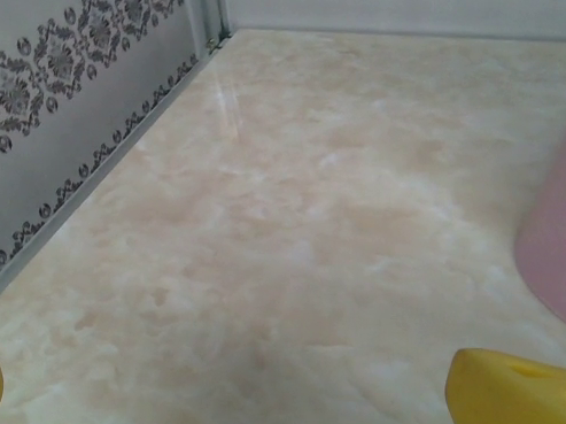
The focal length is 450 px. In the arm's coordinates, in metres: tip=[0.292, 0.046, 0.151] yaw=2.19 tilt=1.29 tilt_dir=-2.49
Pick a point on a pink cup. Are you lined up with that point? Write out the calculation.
Pink cup: pixel (563, 257)
Spot straight below the gripper: below the image
Gap right in the image ~ 0.155 m
Gap up in the image ~ 0.098 m
Image right, in the arm's axes = (cos(yaw), sin(yaw)) = (cos(2.19), sin(2.19)) = (-0.580, 0.814)
Image up, in the arm's axes = (-sin(yaw), cos(yaw)) = (-0.814, -0.580)
Move = gap right * image right + gap up * image up = 0.155 * (-0.580, 0.814) + 0.098 * (-0.814, -0.580) = (-0.170, 0.069) m
Target = tip + move = (0.292, 0.046) + (-0.170, 0.069) = (0.122, 0.115) m
Length of the move = sqrt((-0.170)**2 + 0.069**2) = 0.183 m
Lined up (within 0.02 m)? 0.183 >= 0.02, so no
